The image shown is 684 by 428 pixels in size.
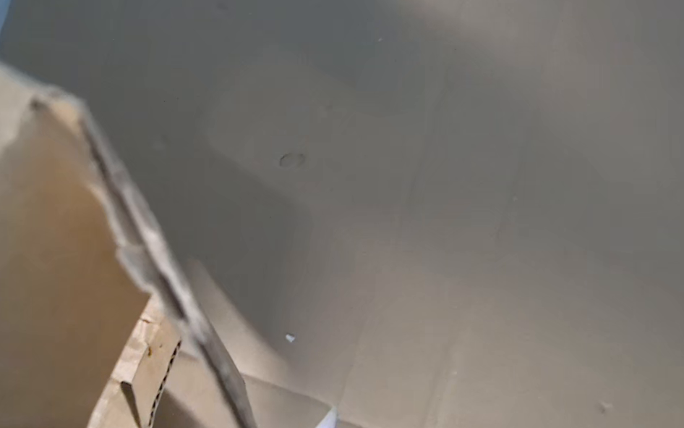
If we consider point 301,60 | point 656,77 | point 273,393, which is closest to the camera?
point 273,393

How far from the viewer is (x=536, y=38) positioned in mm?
288

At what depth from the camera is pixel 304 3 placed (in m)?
0.258

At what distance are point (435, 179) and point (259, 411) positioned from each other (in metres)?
0.141

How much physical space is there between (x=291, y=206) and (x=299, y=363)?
7.3 centimetres

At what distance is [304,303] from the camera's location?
24.3 centimetres

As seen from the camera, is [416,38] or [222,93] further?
[416,38]

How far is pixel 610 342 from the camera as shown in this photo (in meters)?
0.283

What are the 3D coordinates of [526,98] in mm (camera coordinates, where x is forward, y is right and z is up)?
(284, 91, 54)

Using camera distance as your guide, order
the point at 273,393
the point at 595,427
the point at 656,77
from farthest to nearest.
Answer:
the point at 656,77 → the point at 595,427 → the point at 273,393

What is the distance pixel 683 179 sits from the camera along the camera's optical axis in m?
0.303

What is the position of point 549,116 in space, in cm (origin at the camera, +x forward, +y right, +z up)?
(28.6, 10.3, 4.5)

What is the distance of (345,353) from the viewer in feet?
0.805

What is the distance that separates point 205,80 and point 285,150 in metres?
0.051

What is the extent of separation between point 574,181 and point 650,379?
0.348ft

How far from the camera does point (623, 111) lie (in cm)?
29.7

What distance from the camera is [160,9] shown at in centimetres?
23.9

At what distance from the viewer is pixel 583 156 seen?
0.289m

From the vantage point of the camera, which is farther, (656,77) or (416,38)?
(656,77)

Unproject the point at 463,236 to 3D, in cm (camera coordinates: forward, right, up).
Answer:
(26.8, 5.9, -1.3)

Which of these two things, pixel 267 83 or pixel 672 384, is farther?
pixel 672 384

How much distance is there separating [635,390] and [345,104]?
0.207 metres

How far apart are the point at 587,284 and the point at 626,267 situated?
23 mm
